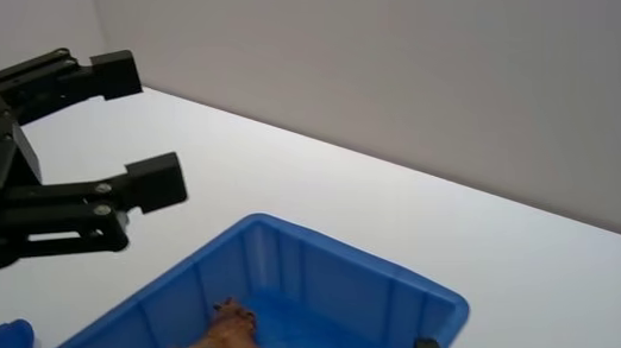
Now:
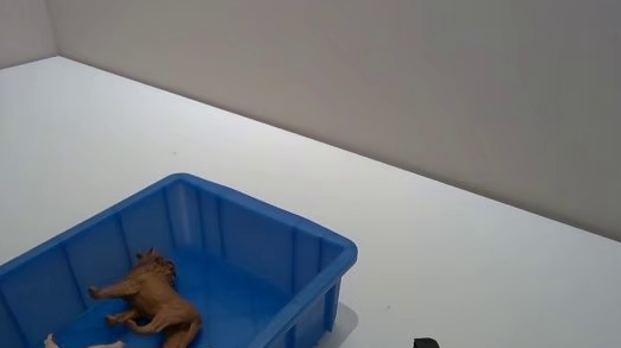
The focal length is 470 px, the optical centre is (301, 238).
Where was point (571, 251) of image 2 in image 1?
out of view
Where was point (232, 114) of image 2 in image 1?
[294, 134]
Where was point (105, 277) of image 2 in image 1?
[182, 331]
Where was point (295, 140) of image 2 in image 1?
[364, 162]
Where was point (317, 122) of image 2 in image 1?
[386, 142]
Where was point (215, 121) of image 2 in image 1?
[277, 143]
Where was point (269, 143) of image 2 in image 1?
[336, 166]
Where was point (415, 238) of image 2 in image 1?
[512, 275]
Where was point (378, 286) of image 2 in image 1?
[479, 336]
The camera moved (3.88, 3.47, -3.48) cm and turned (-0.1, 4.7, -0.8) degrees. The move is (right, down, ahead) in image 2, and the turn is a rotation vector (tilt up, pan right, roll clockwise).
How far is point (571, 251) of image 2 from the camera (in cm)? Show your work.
In image 1: out of view, so can't triangulate
Depth by eye ≈ 44.6 cm
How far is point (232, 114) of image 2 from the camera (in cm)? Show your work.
In image 1: (294, 134)
Lens distortion: small
Without the rotation = (294, 134) rotated by (0.1, -4.7, 0.8) degrees = (257, 132)
Disparity in x = 257 − 232 = 25 px
Pixels from centre = 257 − 301 = -44 px
Depth = (focal length × move right − pixels from centre × move ahead) ÷ disparity = (470 × 3.88 − (-44) × (-3.48)) ÷ 25 = (1823.6 − 153.12) ÷ 25 = 1670.48 ÷ 25 = 66.8 cm
